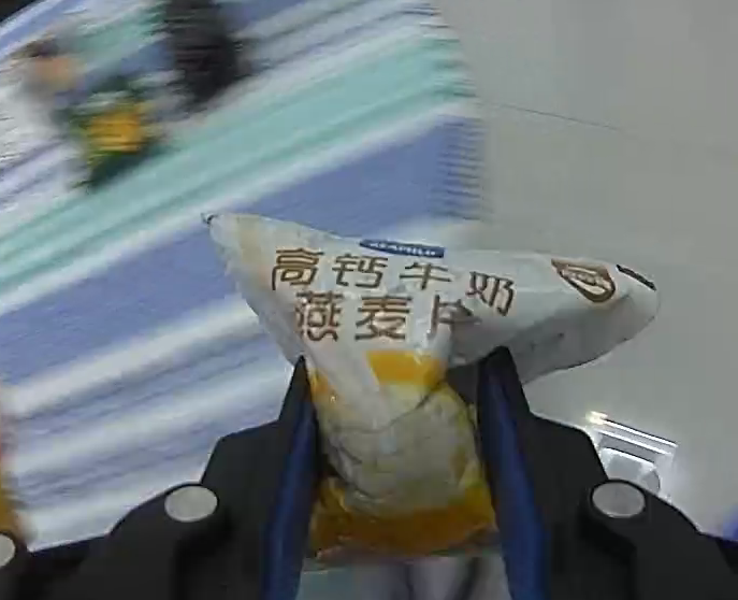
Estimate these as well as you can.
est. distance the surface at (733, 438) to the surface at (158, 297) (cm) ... 56.9
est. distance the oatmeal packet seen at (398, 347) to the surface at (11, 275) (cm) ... 28.9
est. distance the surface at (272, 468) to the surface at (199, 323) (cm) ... 17.5
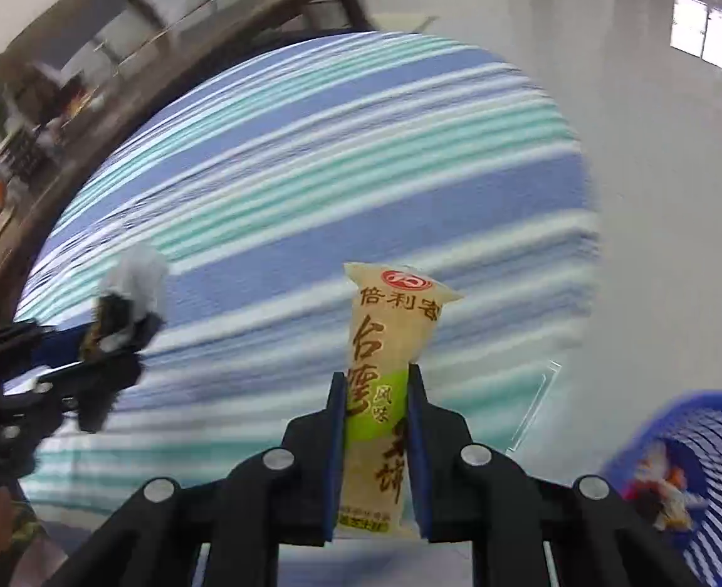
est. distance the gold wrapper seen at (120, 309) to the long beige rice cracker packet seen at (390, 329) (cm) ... 12.7
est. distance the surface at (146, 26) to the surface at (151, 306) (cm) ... 216.6
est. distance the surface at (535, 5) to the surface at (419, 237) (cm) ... 188.1
